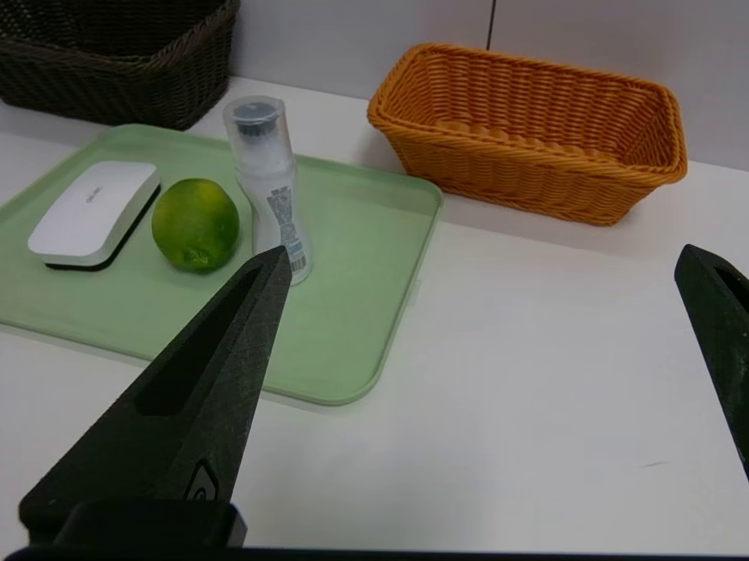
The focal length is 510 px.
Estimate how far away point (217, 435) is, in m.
0.079
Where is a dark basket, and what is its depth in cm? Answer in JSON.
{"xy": [106, 61], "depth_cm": 47.5}
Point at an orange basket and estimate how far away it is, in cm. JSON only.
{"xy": [477, 107], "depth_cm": 59.8}
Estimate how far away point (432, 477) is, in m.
0.324
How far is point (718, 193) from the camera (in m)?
0.560
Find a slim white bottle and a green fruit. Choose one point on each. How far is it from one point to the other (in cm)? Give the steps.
Slim white bottle: pixel (255, 114), depth ≈ 32.0 cm
Green fruit: pixel (196, 216), depth ≈ 39.1 cm
Offset across the image ≈ 9.1 cm
Depth offset = 39.1 − 32.0 = 7.1 cm
Straight-line distance = √(offset across the image² + depth offset²) = √(9.1² + 7.1²) = 11.5 cm
